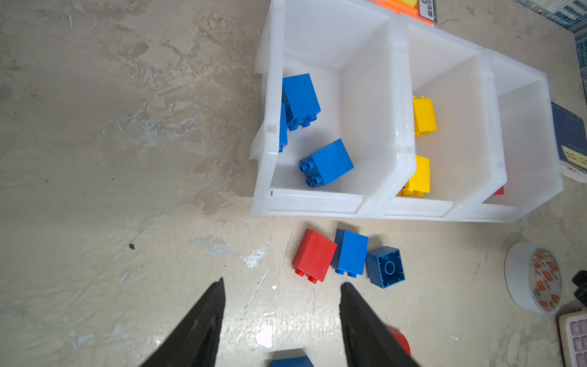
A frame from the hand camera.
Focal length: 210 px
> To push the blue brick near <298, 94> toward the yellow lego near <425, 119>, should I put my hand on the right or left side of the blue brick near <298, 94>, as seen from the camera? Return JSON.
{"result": "left"}
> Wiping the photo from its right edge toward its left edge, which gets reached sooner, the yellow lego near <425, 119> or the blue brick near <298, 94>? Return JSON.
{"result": "the yellow lego"}
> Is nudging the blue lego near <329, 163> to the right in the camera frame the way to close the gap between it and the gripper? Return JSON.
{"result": "no"}
